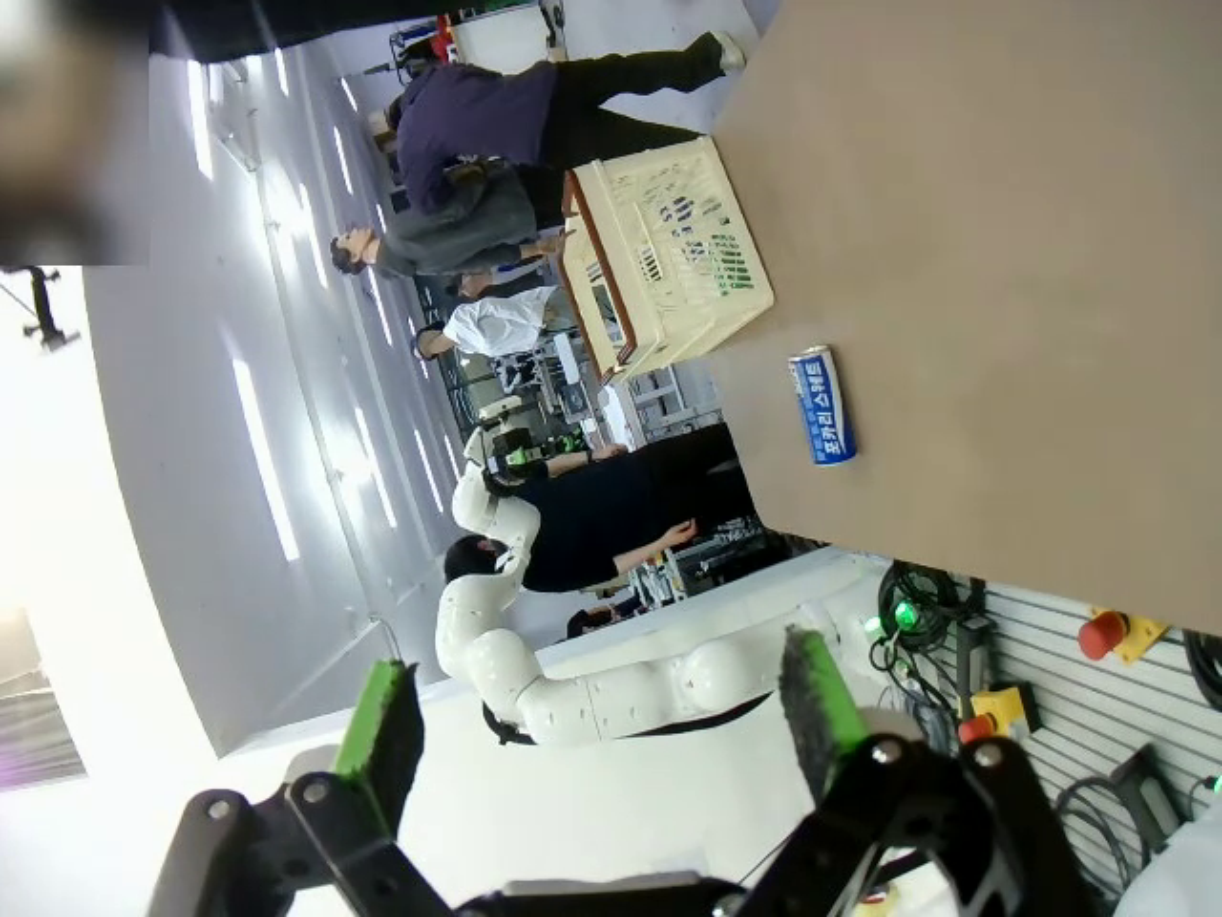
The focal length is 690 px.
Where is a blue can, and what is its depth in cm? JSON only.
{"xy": [829, 430], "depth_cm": 76.4}
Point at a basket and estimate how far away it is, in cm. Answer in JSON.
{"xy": [663, 262], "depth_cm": 84.6}
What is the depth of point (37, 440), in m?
1.75
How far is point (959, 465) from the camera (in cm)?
58.5
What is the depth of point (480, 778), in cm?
192.0
